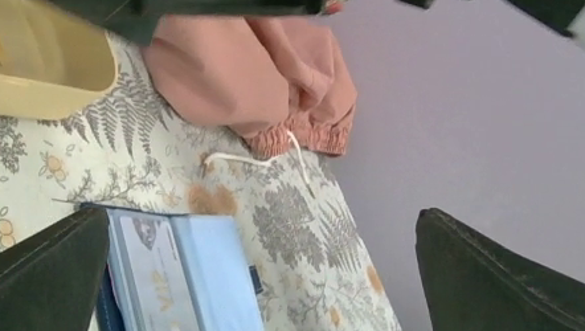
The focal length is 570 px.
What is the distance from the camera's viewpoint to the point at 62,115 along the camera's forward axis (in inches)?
13.48

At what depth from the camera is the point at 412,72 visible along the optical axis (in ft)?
2.73

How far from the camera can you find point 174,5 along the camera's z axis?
247 millimetres

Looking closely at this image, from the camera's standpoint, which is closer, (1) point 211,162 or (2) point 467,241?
(2) point 467,241

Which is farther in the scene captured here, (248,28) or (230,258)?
(248,28)

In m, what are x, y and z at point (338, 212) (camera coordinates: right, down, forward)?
(0.060, 0.062, 0.761)

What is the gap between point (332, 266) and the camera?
2.172ft

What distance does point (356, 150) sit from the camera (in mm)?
859

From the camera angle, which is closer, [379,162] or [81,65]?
[81,65]

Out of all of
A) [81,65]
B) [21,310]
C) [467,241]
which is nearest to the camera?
[21,310]

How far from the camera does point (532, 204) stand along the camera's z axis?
0.77 metres

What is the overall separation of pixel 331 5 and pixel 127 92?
0.23m

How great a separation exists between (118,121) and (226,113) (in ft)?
0.39

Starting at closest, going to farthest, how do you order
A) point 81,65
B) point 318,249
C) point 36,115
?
point 36,115 → point 81,65 → point 318,249

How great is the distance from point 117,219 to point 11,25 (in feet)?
0.46

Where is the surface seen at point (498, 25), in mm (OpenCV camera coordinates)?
(284, -193, 788)

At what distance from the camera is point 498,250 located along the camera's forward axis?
112mm

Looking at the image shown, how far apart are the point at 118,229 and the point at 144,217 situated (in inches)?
1.13

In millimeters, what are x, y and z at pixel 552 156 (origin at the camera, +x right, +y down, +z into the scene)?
(342, -12, 760)

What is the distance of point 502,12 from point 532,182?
0.23 metres

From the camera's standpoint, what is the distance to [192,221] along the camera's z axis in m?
0.41

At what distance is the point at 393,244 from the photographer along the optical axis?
0.84m

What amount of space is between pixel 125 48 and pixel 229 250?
190 mm
